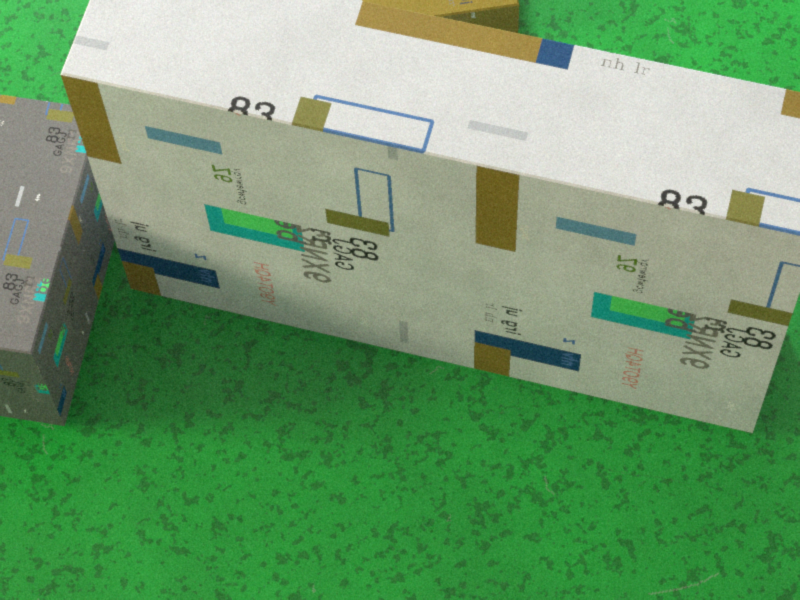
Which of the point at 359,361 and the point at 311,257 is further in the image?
the point at 359,361

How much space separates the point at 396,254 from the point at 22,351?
16.1 cm

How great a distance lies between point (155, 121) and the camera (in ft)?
2.620

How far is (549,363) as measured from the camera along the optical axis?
2.961 feet

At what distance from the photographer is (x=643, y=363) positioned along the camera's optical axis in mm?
877

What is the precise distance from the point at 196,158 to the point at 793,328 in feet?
0.963

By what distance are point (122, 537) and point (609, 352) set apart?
8.95 inches

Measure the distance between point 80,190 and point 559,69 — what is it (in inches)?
9.10

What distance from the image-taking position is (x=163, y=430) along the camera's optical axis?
92.1cm

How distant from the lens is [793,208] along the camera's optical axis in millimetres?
750

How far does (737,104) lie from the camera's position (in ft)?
2.526

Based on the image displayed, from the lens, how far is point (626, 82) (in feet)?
2.545

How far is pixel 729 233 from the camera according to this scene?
758 mm

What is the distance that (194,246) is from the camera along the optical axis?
892 millimetres

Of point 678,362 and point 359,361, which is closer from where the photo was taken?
point 678,362

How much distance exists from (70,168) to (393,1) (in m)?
0.191

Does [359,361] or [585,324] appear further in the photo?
[359,361]

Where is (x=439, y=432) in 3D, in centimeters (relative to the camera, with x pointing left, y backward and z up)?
(-1.8, -91.7, -5.9)

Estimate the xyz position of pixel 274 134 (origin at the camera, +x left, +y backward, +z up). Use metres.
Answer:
(0.048, -0.782, 0.063)

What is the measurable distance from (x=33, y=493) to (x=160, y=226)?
13.4cm

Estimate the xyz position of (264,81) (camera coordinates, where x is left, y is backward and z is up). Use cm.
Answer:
(5.2, -78.0, 8.3)
